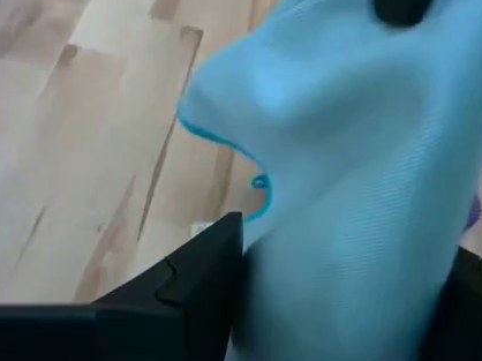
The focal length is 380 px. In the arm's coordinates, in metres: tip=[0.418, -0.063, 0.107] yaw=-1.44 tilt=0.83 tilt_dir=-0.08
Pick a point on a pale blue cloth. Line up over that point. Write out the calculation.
Pale blue cloth: at (355, 100)
Spot straight below the gripper: (312, 225)
Gap right in the image ~ -0.003 m
Gap up in the image ~ 0.013 m
Image right, in the arm's axes = (cos(yaw), sin(yaw)) = (cos(-1.44), sin(-1.44)) = (0.130, -0.991)
Image up, in the arm's axes = (-sin(yaw), cos(yaw)) = (0.991, 0.130)
Move = gap right * image right + gap up * image up = -0.003 * (0.130, -0.991) + 0.013 * (0.991, 0.130) = (0.012, 0.005) m
Target = tip + move = (0.418, -0.063) + (0.012, 0.005) = (0.430, -0.058) m
Length of the move = sqrt(0.012**2 + 0.005**2) = 0.013 m
Lined up already (within 0.02 m)? 0.013 < 0.02, so yes
